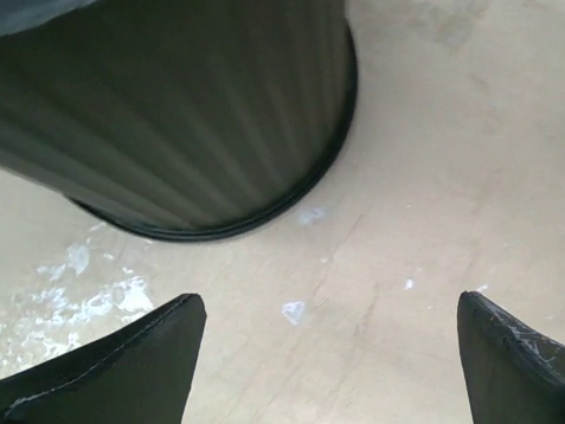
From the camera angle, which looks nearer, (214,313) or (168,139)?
(168,139)

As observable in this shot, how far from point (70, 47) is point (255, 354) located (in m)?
0.283

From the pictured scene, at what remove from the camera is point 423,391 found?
356 mm

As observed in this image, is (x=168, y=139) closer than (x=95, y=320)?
Yes

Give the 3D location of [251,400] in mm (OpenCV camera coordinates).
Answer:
(-20, 133, 364)

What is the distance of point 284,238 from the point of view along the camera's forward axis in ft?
1.222

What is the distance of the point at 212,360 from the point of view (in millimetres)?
368

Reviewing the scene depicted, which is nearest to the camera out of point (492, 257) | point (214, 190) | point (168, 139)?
point (168, 139)

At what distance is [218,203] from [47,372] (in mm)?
202

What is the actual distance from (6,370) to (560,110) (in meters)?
0.443

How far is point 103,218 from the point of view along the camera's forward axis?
375 millimetres

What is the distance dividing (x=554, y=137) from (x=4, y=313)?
419 mm

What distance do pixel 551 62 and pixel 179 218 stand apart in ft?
0.984

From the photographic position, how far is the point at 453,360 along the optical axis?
0.357 meters

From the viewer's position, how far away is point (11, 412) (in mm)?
69

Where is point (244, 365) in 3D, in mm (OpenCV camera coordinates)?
(-25, 109, 366)

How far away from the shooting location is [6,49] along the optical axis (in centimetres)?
11.4

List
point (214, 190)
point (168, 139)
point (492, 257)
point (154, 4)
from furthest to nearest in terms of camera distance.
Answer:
1. point (492, 257)
2. point (214, 190)
3. point (168, 139)
4. point (154, 4)

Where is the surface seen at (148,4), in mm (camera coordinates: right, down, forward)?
(-30, -47, 121)

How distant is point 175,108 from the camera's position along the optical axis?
168 millimetres

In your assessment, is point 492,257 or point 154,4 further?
point 492,257

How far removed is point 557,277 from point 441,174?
11.7 cm

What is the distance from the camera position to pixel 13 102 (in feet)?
0.440
